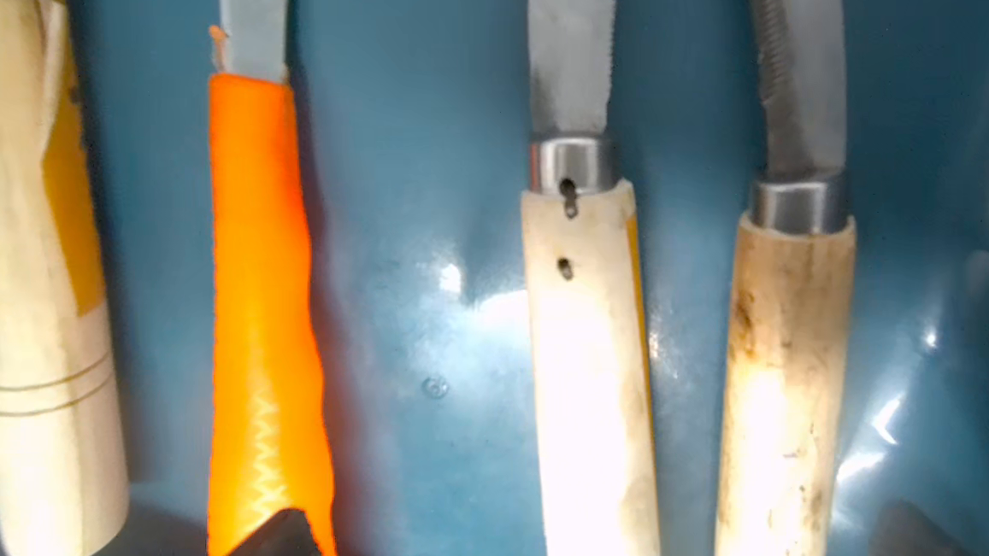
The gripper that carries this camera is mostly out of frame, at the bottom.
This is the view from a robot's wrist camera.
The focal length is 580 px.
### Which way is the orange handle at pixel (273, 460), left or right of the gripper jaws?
Left, as far as I can tell.

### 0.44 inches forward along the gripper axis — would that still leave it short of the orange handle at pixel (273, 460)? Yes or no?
yes

